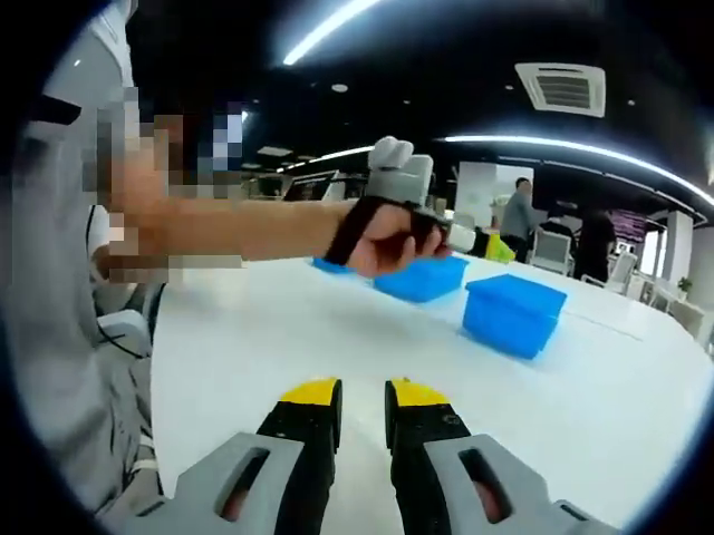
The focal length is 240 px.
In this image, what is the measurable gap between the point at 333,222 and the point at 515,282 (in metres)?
0.316

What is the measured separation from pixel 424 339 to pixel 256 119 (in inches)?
182.85

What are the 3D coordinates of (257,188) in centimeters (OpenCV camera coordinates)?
(-218.8, -166.4, 433.0)

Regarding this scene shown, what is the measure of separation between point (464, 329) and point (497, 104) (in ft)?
10.635

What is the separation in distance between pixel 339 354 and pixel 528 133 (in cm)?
398.9

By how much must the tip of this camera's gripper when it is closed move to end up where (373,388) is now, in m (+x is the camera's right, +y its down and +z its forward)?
(-0.004, 0.035, 0.034)

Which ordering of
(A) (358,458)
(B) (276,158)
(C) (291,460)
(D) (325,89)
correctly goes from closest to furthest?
1. (C) (291,460)
2. (A) (358,458)
3. (D) (325,89)
4. (B) (276,158)

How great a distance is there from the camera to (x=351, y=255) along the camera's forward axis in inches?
9.23

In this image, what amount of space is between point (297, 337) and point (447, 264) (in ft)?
1.139

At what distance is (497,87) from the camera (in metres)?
1.733

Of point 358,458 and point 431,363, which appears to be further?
point 431,363

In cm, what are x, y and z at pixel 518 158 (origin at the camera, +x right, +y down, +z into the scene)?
(320.1, -227.9, 368.5)

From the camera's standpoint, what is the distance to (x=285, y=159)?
4597mm

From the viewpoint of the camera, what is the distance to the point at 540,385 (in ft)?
0.503

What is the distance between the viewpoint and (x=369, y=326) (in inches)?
10.32

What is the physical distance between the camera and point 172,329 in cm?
18.1

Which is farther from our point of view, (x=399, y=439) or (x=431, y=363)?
(x=431, y=363)

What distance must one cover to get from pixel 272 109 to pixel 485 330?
169.88 inches

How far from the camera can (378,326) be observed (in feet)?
0.859

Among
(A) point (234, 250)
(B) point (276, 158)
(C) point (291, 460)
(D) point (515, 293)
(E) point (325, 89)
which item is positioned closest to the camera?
(C) point (291, 460)

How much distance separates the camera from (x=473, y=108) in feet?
7.872

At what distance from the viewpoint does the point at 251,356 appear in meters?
0.178

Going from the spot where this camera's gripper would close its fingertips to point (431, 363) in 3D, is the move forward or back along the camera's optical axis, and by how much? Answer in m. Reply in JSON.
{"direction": "forward", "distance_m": 0.069}

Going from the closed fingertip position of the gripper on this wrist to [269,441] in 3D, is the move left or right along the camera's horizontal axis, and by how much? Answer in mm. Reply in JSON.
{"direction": "left", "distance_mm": 40}

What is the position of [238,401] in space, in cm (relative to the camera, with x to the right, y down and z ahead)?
(-8.5, 9.0, 12.5)

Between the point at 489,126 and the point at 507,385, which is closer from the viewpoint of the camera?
the point at 507,385

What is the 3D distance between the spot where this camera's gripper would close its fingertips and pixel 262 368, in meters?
0.103
